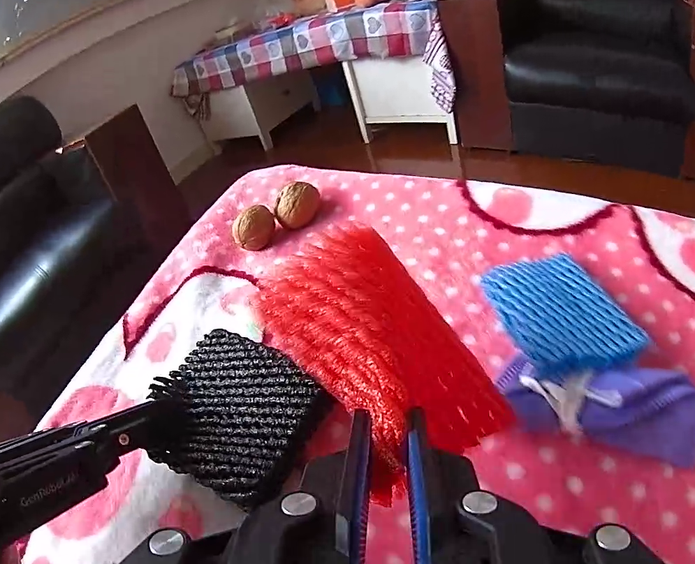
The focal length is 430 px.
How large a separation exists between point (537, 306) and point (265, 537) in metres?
0.17

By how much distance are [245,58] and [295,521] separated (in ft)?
5.96

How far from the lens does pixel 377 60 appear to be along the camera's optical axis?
1354mm

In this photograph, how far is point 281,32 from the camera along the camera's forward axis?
4.655 feet

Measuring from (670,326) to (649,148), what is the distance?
114.2 centimetres

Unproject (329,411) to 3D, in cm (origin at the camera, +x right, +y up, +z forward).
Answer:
(-0.9, -6.3, 20.3)

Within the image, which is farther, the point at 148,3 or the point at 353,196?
the point at 148,3

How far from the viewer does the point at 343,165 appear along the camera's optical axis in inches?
61.57

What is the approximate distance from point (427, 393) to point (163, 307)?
0.25 metres

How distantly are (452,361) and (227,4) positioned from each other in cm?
238.9

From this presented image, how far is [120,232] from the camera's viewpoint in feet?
3.37

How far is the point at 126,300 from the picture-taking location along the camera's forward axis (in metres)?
1.07

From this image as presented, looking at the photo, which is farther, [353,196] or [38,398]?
[38,398]

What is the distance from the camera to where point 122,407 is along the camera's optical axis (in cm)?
25.0

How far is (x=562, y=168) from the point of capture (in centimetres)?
117.8

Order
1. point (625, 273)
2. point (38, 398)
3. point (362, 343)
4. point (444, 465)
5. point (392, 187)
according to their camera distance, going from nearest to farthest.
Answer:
point (444, 465) < point (362, 343) < point (625, 273) < point (392, 187) < point (38, 398)

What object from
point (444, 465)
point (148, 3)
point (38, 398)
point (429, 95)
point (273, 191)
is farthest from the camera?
point (148, 3)

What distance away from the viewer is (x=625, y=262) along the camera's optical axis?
216 millimetres

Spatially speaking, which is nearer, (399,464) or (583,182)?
(399,464)

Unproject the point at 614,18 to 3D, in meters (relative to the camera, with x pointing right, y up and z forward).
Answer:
(0.880, 0.942, 1.067)

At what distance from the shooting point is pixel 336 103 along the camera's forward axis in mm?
2091

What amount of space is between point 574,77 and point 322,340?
121.0 centimetres

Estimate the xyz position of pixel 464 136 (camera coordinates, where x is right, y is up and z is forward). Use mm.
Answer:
(381, 492, 1344)
